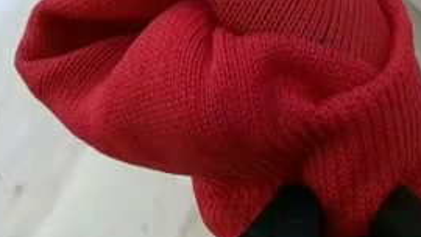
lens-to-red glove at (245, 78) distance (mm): 81
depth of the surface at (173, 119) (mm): 87
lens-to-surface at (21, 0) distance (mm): 400
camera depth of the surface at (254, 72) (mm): 81
